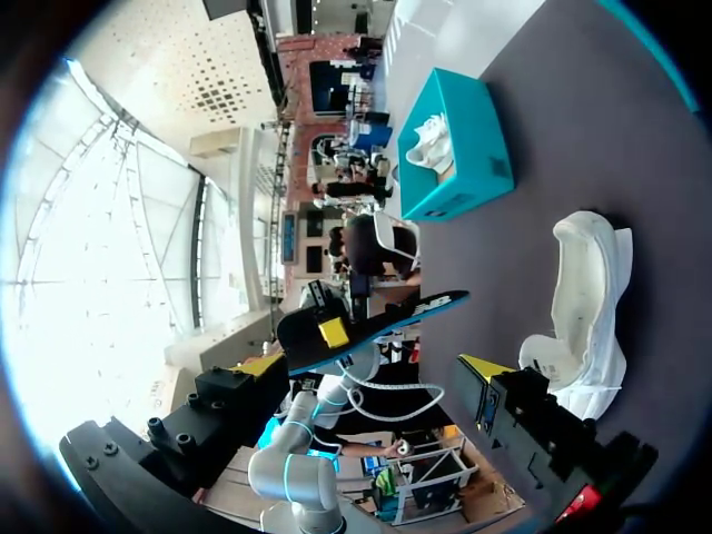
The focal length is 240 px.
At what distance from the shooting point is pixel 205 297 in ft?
21.617

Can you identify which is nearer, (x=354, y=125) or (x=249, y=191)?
(x=354, y=125)

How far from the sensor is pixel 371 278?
264.9 centimetres

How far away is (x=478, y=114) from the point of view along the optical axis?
14.50 inches

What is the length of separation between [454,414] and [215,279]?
839.7 centimetres

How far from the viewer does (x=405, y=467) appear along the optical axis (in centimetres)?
155.2

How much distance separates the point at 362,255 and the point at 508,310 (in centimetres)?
178.2

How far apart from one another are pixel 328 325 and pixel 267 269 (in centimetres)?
811.7

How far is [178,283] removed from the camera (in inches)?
213.90

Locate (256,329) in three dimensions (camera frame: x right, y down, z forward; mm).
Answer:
(-3877, 1883, 6983)

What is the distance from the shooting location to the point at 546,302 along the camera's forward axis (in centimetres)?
31.7

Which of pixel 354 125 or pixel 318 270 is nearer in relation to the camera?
pixel 354 125

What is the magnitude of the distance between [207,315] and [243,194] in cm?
433.2

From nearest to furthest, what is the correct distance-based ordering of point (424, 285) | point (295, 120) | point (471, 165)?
1. point (471, 165)
2. point (424, 285)
3. point (295, 120)

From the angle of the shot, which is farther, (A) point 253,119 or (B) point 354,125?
(A) point 253,119

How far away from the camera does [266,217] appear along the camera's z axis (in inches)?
286.14

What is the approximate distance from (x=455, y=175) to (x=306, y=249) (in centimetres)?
722.1

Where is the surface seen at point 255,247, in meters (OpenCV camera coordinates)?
(-4.052, -0.897, 7.350)

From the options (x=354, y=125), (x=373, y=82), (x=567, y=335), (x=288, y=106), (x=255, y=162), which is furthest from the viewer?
(x=255, y=162)

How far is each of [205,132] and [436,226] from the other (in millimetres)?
9180

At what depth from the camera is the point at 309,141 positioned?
6.393 m

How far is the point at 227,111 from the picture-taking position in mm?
5127

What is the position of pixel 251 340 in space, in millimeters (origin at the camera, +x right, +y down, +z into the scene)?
(-4029, 2256, 6860)
